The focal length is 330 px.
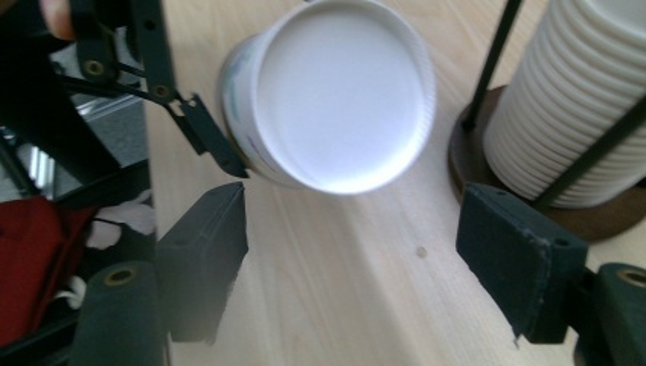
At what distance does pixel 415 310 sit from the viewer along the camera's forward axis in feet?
0.567

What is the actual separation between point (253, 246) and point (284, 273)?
0.026 meters

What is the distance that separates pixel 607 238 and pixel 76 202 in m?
0.515

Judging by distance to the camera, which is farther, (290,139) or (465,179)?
(465,179)

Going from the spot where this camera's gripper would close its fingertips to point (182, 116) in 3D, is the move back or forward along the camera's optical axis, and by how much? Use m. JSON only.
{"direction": "forward", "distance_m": 0.019}

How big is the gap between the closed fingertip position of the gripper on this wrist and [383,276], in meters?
0.087

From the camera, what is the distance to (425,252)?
7.29 inches

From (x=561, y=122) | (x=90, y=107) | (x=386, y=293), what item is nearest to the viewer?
(x=561, y=122)

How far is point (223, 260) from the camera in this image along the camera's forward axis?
0.246 ft

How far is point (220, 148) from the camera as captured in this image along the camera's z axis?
13.2 cm

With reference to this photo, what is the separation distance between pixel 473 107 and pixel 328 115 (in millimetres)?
131

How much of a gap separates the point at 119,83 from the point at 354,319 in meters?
0.153

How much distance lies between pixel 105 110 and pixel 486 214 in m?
1.340

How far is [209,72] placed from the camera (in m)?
0.281

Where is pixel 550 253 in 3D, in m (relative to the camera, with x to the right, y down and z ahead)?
(0.044, 0.014, 0.063)

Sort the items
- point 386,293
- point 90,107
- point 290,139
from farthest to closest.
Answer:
point 90,107
point 386,293
point 290,139

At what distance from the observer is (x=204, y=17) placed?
31.7 centimetres

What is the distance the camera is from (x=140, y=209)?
32.9cm

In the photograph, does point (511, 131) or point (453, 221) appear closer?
point (511, 131)

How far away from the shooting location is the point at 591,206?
169 millimetres

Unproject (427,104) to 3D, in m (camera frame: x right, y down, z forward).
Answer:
(0.031, -0.023, 0.098)

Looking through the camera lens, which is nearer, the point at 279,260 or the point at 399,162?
the point at 399,162

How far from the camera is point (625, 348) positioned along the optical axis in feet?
0.160

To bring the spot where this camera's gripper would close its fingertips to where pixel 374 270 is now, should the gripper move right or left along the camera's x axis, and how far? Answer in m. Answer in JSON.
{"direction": "right", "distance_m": 0.020}

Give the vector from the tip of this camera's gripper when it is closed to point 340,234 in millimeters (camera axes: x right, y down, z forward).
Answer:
(2, 24, 85)

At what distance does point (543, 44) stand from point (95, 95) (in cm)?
137.3

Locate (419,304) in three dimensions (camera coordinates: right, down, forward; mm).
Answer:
(51, 64, 174)
